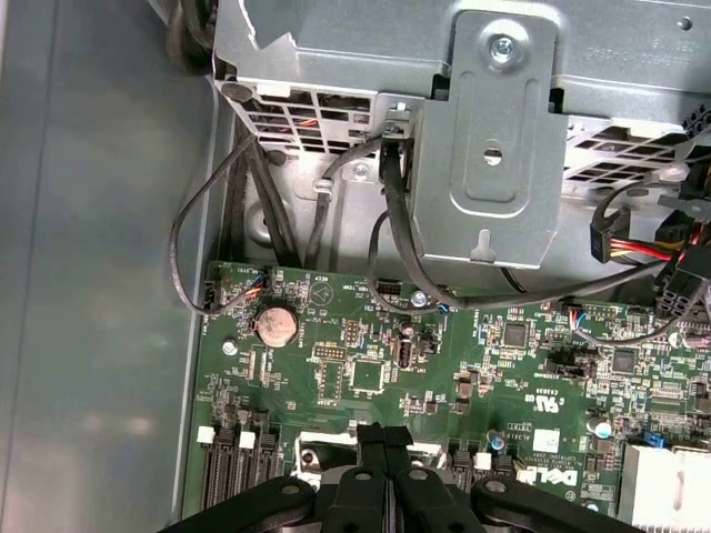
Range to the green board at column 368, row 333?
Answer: Estimated at 22.8 cm.
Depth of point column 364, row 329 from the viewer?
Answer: Close to 22.8 cm.
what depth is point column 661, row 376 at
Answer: It's 22.6 cm away.
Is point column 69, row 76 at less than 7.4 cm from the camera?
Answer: no
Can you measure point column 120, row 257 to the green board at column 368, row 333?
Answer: That's roughly 12.3 cm.
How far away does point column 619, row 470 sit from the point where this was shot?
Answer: The camera is 22.6 cm from point column 619, row 470.
